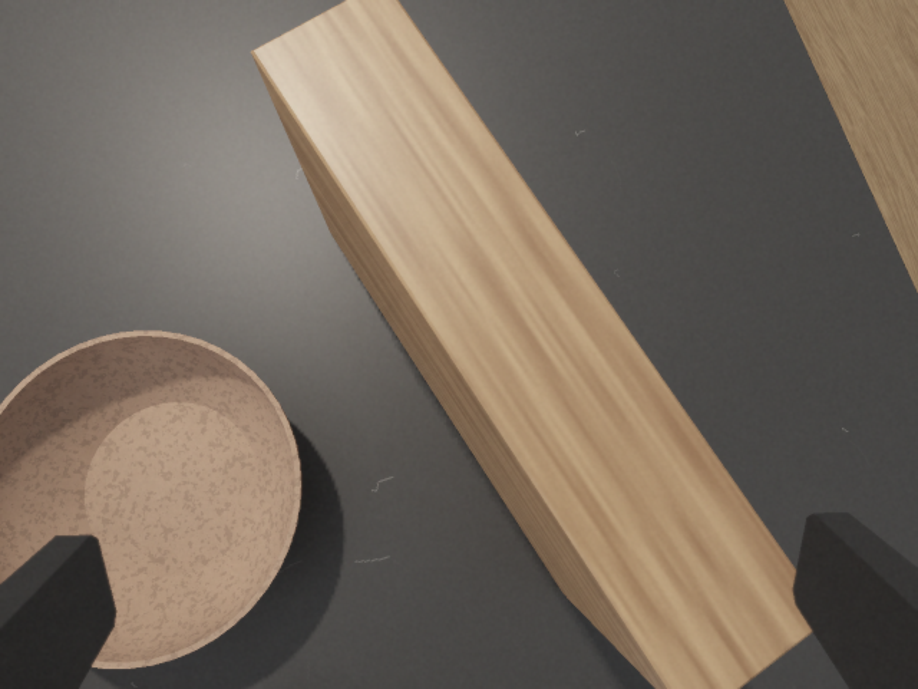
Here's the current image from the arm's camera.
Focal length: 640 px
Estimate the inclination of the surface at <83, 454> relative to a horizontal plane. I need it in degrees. 40 deg
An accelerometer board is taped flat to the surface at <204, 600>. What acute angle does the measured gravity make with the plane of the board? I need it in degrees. 41 deg
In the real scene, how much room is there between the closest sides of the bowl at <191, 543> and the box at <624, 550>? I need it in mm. 55 mm
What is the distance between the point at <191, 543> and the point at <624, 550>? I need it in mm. 197 mm
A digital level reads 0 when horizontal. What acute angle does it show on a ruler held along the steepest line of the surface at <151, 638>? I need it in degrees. 62 deg
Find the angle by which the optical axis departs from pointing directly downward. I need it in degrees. 10 deg
